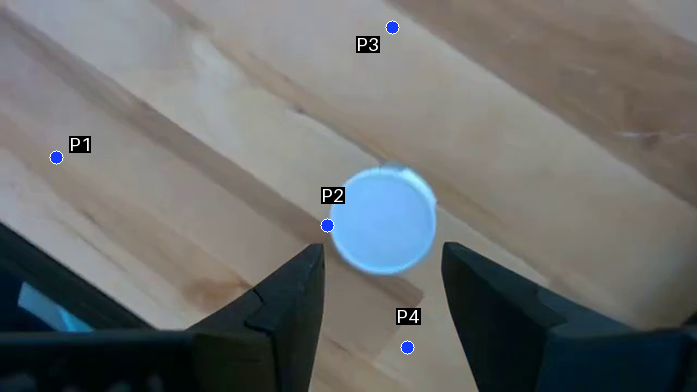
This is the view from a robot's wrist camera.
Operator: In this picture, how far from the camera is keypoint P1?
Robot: 166 mm
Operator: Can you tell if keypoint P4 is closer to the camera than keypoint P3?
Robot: No
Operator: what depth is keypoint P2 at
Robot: 158 mm
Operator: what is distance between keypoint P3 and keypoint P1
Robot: 167 mm
